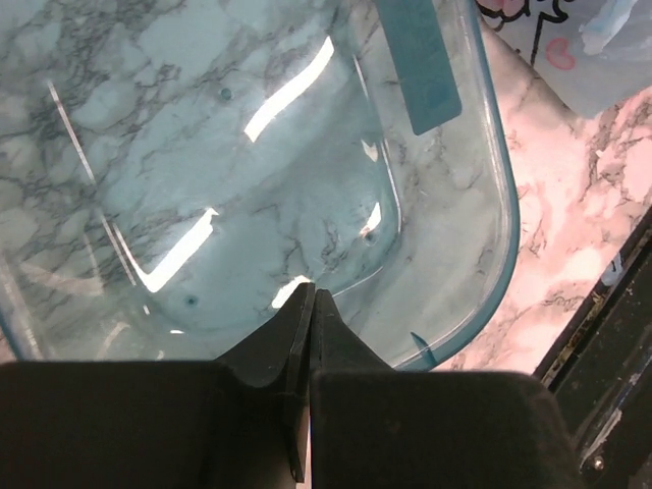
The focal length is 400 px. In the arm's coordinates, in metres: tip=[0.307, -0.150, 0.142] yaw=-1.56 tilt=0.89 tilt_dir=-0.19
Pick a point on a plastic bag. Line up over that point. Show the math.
Plastic bag: pixel (587, 46)
Where the gripper would land: (277, 275)
Error right in the picture ≈ 0.197 m
Error up in the picture ≈ 0.149 m
Picture right, in the arm's axes = (cos(yaw), sin(yaw)) = (cos(-1.56), sin(-1.56)) = (0.011, -1.000)
Picture up, in the arm's axes = (-sin(yaw), cos(yaw)) = (1.000, 0.011)
Move = error right · picture right + error up · picture up = 0.197 · (0.011, -1.000) + 0.149 · (1.000, 0.011) = (0.151, -0.195) m
Target = tip + move = (0.307, -0.150) + (0.151, -0.195) = (0.458, -0.345) m
Length of the move = √(0.151² + (-0.195)²) = 0.247 m
Already lined up (within 0.02 m)? 0.247 ≥ 0.02, so no
